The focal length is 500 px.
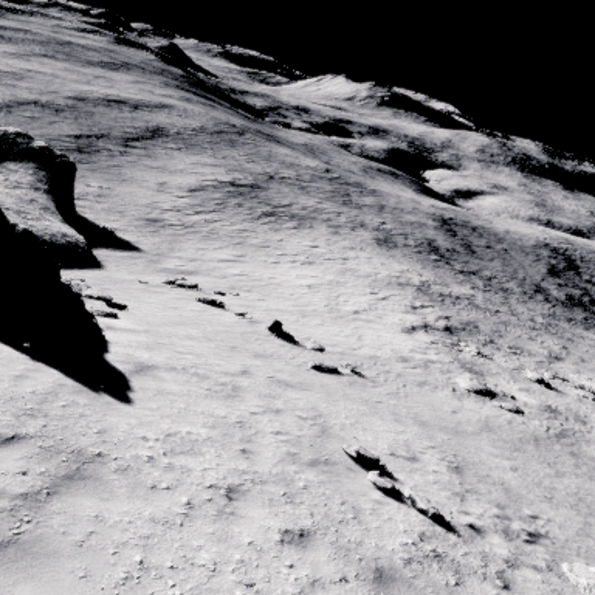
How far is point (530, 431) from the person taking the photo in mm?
17048

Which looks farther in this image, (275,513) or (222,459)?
(222,459)

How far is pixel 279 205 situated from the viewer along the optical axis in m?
54.9

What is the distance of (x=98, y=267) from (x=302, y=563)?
21983mm

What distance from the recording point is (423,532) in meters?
8.72

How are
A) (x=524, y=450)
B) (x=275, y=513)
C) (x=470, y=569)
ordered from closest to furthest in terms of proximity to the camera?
(x=275, y=513) → (x=470, y=569) → (x=524, y=450)

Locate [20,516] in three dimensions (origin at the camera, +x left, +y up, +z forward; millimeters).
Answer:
(2995, -2340, 5307)

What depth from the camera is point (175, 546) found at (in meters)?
5.93

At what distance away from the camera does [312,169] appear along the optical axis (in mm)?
76891

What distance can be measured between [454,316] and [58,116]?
57102 mm

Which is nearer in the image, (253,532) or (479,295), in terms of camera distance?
(253,532)

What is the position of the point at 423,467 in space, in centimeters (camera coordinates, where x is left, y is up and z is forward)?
(-253, -345, 1146)

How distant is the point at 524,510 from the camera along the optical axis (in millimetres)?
11326

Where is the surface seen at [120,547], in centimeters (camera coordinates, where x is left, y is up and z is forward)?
(195, -267, 552)

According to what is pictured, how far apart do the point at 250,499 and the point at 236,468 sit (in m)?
0.79

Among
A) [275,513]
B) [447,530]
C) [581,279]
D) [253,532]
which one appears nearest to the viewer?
[253,532]

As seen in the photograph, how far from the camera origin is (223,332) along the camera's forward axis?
17.3 metres

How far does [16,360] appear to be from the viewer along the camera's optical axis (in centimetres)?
885

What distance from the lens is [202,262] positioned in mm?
31700

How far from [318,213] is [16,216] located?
120 feet

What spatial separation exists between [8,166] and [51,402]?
1230 inches

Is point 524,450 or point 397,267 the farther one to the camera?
point 397,267

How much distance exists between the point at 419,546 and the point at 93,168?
50.8m
